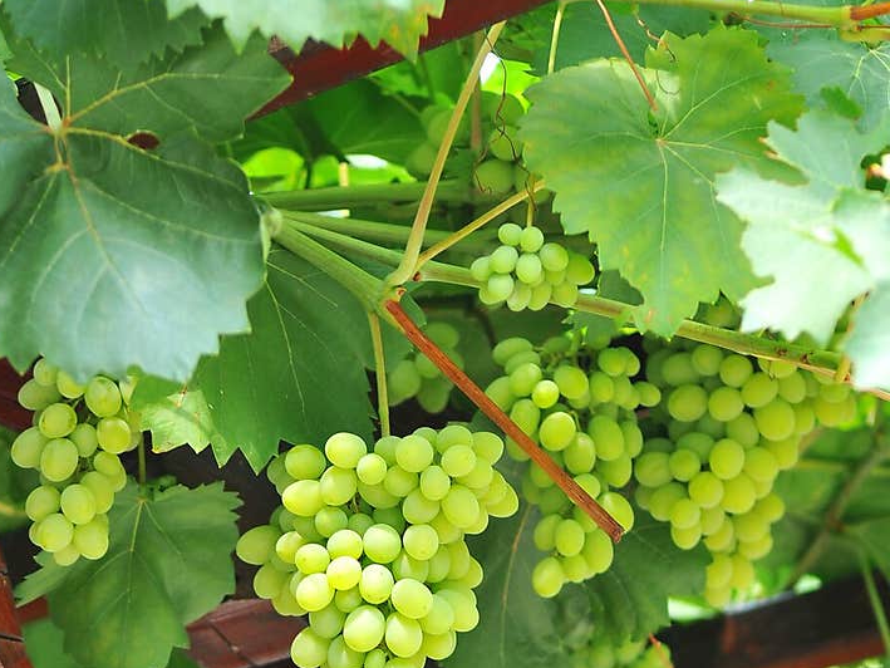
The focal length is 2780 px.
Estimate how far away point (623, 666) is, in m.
1.919
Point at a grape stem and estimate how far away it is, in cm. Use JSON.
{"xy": [441, 158], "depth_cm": 139.9}
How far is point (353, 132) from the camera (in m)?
1.843
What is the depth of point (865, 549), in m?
2.082
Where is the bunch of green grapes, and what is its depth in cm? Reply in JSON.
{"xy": [382, 571], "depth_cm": 142.0}
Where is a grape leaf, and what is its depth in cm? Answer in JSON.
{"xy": [112, 261], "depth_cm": 134.0}
